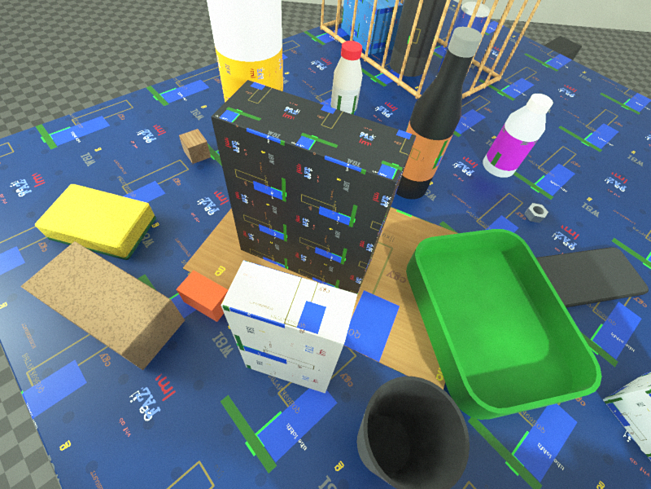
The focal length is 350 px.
Operator: Let me know whether pixel (55, 79) is farther from the camera than 890 millimetres. Return a boolean.
Robot: True
Operator: In this picture, how far from the camera is pixel (481, 186)? I need it in millimetres. Roughly is fine. Say it as you would aloud.
Robot: Five hundred seventy-seven millimetres
Operator: Can you tell me which is farther away, the sponge @ (98, 221) or the bottle @ (517, 137)?
Robot: The bottle
Operator: How much distance lies between the bottle @ (517, 137) and pixel (495, 251), point to point? I need it in millimetres. Roughly is fine. Say it as you would aloud.
Robot: One hundred seventy-eight millimetres
